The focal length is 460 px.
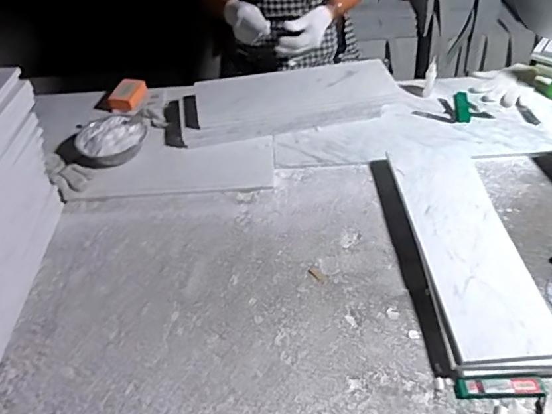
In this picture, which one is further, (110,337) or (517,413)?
(110,337)

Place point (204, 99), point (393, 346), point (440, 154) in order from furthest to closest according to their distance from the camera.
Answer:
1. point (204, 99)
2. point (440, 154)
3. point (393, 346)

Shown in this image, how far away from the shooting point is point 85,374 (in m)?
0.701

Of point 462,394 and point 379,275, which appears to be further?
point 379,275

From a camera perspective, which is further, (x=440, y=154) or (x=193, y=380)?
(x=440, y=154)

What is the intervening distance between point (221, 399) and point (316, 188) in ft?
1.491

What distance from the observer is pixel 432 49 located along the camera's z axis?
81.92 inches

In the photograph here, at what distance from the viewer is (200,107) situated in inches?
41.57

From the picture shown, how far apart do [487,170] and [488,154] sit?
4.5 centimetres

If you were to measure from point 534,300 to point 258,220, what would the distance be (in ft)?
1.583

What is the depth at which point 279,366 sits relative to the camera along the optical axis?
68.7 centimetres

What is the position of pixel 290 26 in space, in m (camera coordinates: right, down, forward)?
(0.036, -0.437, 1.122)

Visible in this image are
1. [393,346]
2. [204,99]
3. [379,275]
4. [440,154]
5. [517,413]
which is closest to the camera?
[517,413]

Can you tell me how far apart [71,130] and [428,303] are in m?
0.922

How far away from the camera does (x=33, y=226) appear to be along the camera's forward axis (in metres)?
0.841

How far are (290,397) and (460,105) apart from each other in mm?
791

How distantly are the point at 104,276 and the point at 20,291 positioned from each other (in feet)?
0.440

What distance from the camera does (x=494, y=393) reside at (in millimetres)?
640

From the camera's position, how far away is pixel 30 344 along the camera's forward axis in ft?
2.443

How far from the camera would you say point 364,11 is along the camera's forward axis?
6.996 feet

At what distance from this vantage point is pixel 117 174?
101.3 cm

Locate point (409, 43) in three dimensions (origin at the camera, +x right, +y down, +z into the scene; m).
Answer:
(0.601, -0.735, 2.084)

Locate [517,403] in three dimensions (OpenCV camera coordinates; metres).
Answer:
(0.329, 0.267, 0.631)
